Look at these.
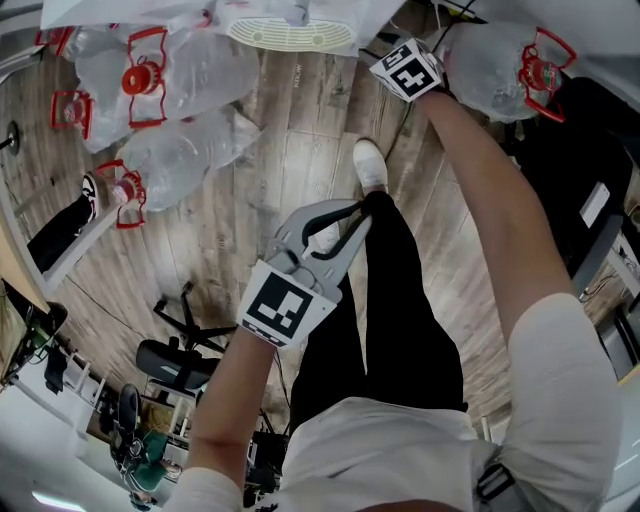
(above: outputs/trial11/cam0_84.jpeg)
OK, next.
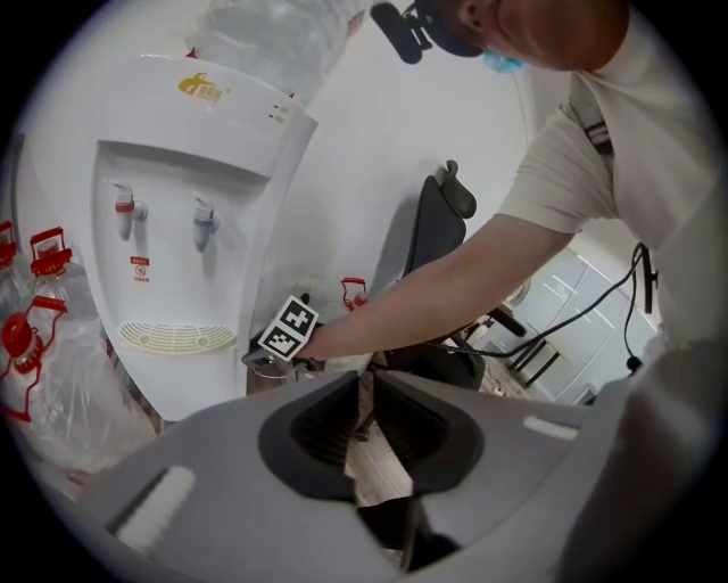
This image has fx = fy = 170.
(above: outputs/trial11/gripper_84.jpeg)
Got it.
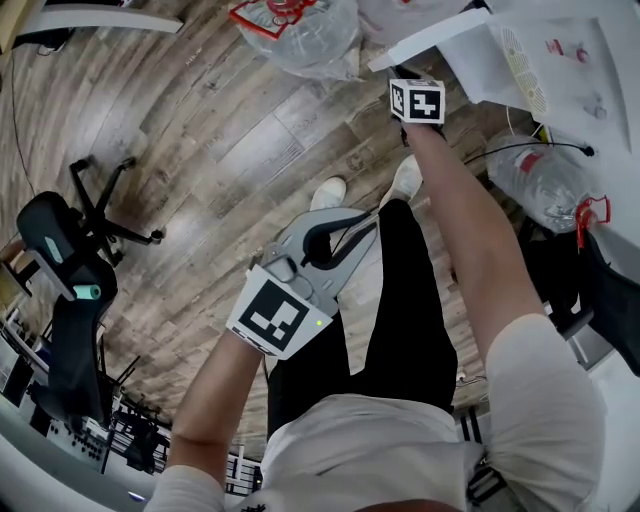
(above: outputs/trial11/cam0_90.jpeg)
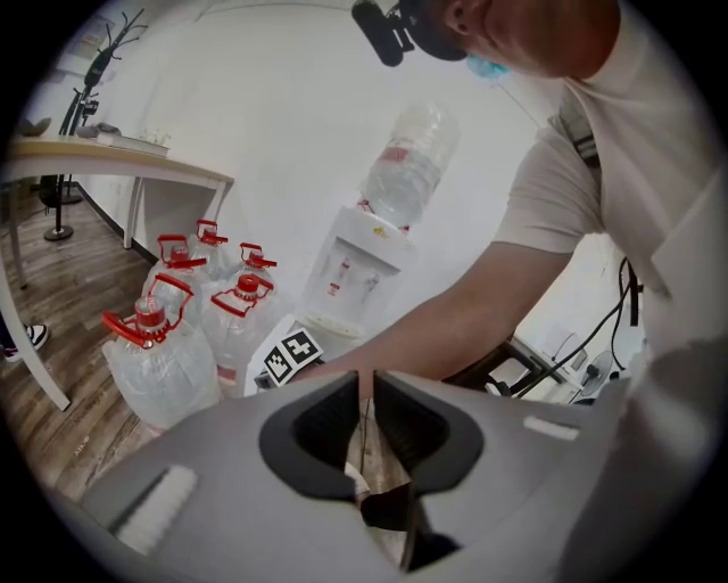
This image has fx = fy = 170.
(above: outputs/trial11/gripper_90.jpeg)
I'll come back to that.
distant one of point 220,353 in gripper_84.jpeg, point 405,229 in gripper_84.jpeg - Point 405,229 in gripper_84.jpeg.
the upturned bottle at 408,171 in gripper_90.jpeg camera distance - 50.1cm.
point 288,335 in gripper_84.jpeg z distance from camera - 27.3cm.
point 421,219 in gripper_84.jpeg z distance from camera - 58.8cm.
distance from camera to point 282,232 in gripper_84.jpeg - 50.8cm.
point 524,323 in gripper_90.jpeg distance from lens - 99.5cm.
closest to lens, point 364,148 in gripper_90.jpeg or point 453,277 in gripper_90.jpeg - Point 364,148 in gripper_90.jpeg.
